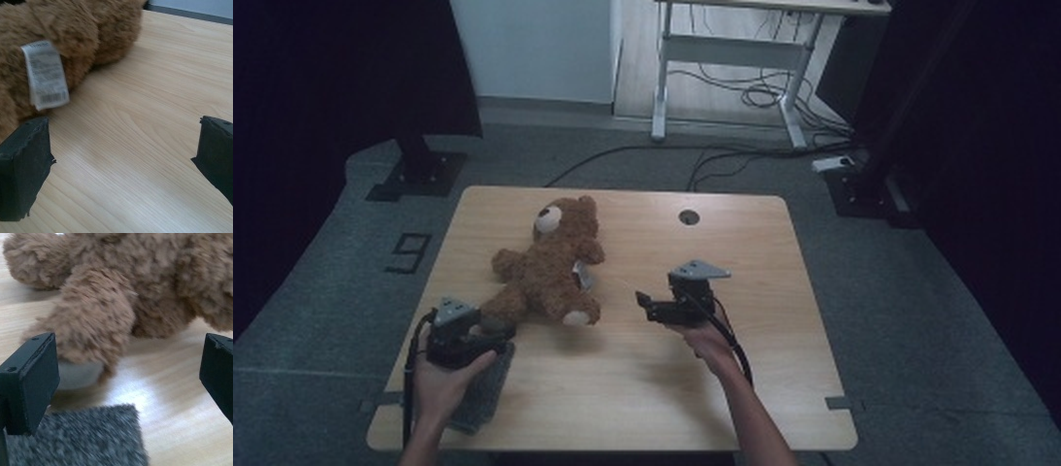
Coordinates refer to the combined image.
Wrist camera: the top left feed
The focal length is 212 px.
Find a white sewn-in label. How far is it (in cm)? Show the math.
Position in the image: (45, 74)
Edge pixels: (39, 40), (51, 107)
Size in the image = sqrt((51 - 39)**2 + (107 - 40)**2) = 68 px
Real size ~ 6.6 cm
Depth = focal length * real size / size in the image = 212 * 6.6 / 68 = 20.6 cm
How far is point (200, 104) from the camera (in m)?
0.251
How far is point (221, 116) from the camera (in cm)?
23.6
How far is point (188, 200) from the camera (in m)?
0.179
